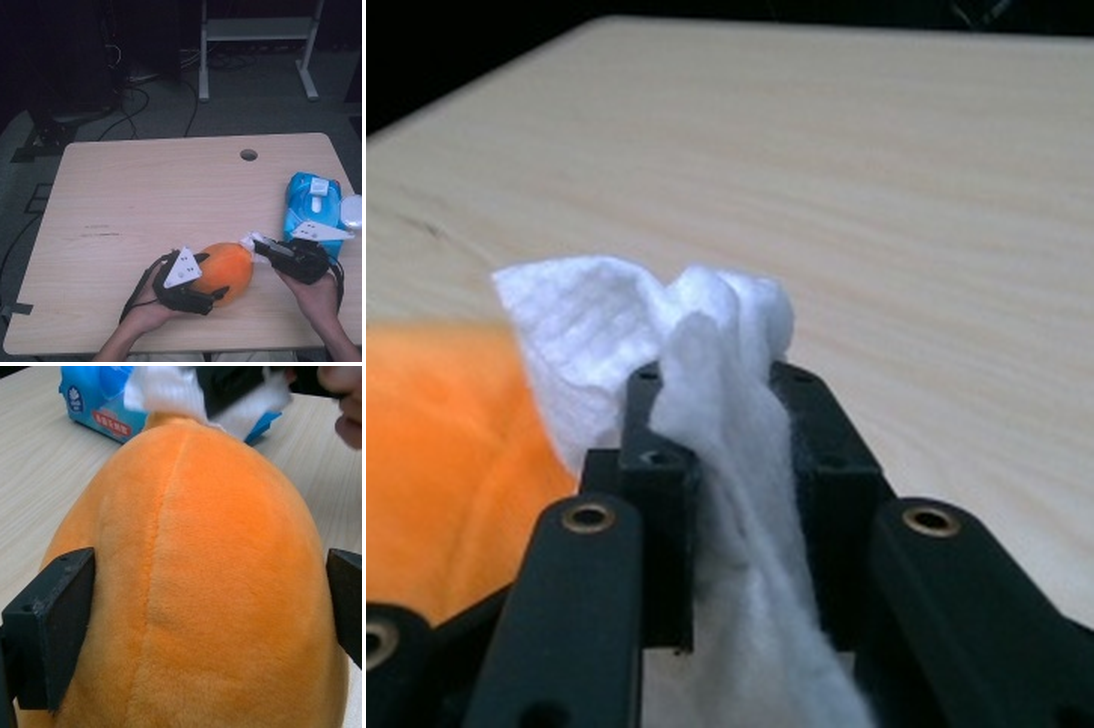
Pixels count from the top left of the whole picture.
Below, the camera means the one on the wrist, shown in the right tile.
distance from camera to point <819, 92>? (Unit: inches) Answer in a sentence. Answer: Point <819, 92> sits about 17.3 in away.
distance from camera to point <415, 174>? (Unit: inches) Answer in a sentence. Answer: Point <415, 174> sits about 17.6 in away.
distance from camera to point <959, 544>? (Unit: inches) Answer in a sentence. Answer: Point <959, 544> sits about 2.7 in away.
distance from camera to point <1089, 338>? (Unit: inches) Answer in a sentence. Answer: Point <1089, 338> sits about 9.8 in away.
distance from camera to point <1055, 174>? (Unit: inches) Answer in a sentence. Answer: Point <1055, 174> sits about 13.0 in away.
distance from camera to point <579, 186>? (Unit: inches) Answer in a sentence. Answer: Point <579, 186> sits about 15.5 in away.
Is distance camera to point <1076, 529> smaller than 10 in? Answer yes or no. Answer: Yes
